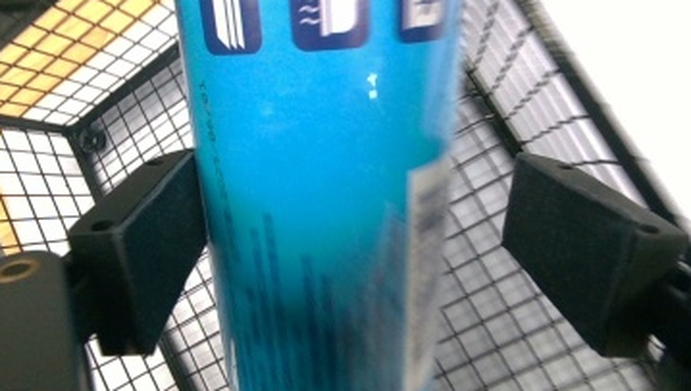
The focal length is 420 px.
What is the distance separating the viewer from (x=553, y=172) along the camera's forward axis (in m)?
0.092

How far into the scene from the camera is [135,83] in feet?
0.809

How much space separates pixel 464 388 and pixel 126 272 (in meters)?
0.173

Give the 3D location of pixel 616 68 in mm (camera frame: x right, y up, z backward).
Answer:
(111, 52, -175)

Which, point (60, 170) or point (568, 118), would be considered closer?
point (568, 118)

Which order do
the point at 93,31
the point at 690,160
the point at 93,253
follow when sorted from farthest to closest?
the point at 93,31 → the point at 690,160 → the point at 93,253

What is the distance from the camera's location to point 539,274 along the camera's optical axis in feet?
0.320

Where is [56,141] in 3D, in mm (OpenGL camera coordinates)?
(-179, 33, -246)

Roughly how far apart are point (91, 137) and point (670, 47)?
0.987 ft

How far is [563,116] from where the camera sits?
0.590 ft

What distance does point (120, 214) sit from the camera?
0.234 feet

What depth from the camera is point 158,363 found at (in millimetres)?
230

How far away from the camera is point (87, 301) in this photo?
0.069 metres

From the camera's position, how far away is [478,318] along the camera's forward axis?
193mm

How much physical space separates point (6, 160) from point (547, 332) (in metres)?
0.309

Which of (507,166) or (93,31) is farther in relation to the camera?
(93,31)

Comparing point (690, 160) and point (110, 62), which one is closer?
point (690, 160)

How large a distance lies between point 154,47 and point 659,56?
0.249 m

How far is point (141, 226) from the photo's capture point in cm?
7.3

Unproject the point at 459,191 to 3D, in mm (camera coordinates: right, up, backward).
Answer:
(52, 2, -193)

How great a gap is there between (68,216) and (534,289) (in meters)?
0.252

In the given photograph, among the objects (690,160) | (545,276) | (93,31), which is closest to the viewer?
(545,276)
